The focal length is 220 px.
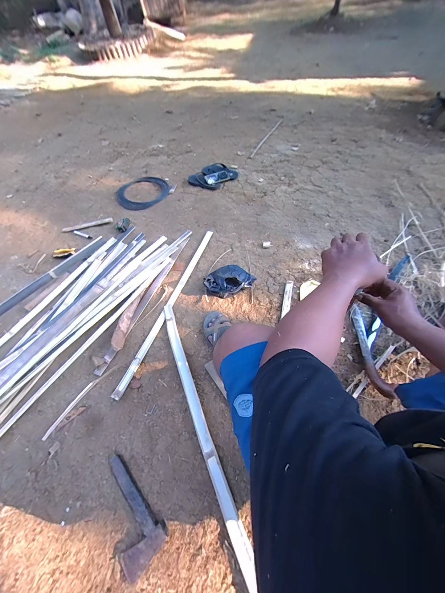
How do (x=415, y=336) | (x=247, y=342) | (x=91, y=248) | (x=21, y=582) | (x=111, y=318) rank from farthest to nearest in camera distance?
1. (x=91, y=248)
2. (x=111, y=318)
3. (x=21, y=582)
4. (x=415, y=336)
5. (x=247, y=342)

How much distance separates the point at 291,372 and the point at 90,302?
95.3 centimetres

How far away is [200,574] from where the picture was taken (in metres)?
0.528

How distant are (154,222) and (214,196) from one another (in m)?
0.435

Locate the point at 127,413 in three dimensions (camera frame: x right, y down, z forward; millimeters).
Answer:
(-328, 402, 744)

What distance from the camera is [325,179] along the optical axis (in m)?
1.505

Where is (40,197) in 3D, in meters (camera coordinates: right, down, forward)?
(-1.287, -0.701, 1.528)

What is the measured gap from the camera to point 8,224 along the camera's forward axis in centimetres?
139.3

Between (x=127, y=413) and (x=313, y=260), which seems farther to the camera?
(x=313, y=260)

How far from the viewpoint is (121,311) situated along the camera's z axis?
94.7 cm

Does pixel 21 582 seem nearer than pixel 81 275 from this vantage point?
Yes

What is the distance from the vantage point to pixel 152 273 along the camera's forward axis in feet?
3.365

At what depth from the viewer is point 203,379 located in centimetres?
79.5

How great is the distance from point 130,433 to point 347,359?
0.797 meters

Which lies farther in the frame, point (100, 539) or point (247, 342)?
point (100, 539)

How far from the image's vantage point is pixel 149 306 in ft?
3.223

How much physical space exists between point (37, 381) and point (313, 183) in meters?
1.827

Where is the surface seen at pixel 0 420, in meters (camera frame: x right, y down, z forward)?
(-0.768, 0.428, 0.747)

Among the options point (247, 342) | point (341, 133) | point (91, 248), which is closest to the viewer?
point (247, 342)

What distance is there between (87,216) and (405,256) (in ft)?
5.929

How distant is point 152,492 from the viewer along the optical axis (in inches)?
24.36

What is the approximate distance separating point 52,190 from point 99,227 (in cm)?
61.5

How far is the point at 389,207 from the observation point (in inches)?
49.74
